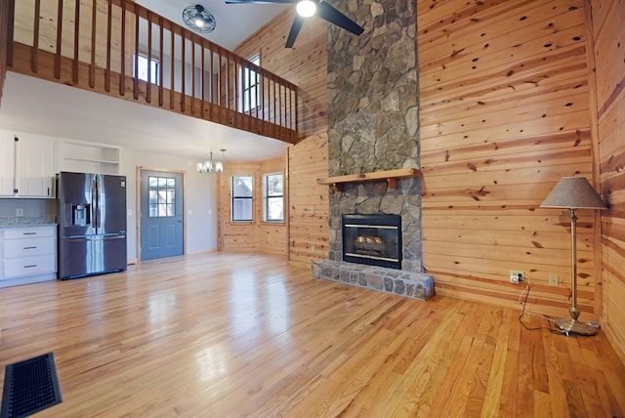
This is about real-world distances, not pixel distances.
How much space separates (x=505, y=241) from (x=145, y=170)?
6743 mm

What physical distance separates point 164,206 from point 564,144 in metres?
7.08

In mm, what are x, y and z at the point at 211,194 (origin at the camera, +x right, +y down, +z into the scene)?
(-2738, -384, 7207)

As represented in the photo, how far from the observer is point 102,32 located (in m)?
4.66

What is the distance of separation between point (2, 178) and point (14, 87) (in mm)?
2169

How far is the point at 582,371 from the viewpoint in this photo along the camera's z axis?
5.89 ft

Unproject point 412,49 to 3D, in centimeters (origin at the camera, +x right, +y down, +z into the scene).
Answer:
(136, -218, 363)

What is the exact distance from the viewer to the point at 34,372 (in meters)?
1.83

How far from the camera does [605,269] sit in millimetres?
2279

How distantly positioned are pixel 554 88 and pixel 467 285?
88.9 inches

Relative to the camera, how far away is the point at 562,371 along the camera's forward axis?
1802 mm

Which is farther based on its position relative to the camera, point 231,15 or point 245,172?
point 245,172

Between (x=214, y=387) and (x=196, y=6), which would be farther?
(x=196, y=6)

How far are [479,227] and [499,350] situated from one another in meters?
1.43

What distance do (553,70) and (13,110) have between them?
6.23 m

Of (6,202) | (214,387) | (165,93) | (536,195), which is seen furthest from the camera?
(6,202)

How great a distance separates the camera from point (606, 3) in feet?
6.80

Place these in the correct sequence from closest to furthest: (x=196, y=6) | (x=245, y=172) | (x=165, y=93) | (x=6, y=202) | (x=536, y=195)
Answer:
(x=536, y=195) < (x=165, y=93) < (x=6, y=202) < (x=196, y=6) < (x=245, y=172)

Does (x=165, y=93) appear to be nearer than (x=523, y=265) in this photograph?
No

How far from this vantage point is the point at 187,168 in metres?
6.70

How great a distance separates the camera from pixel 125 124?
3.98 meters

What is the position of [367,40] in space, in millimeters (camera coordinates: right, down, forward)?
(861, -2630, 4152)

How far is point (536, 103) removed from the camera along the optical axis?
2.75 metres
